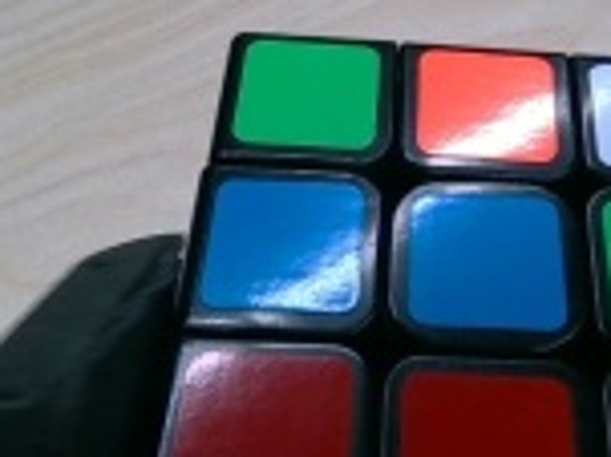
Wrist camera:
Quick one: depth of the point at (x=511, y=353)? Round it. Tell me briefly.
Answer:
That's 7 cm.
what depth is the point at (x=584, y=99) at
Round it. Tell me briefly.
Answer:
8 cm from the camera.
Calculate the distance from the point at (x=354, y=410) to the point at (x=584, y=99). Round it. Tell me briefly.
Answer:
I'd say 4 cm.
Estimate, in the real 3D scene, the distance from the point at (x=463, y=410) to the point at (x=151, y=151). Round it. Tell me briefly.
Answer:
The distance is about 11 cm.
